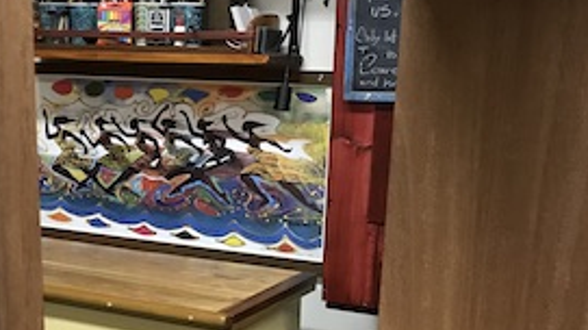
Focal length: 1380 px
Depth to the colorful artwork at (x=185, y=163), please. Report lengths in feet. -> The colorful artwork at (x=185, y=163) sits 7.2 feet from the camera.
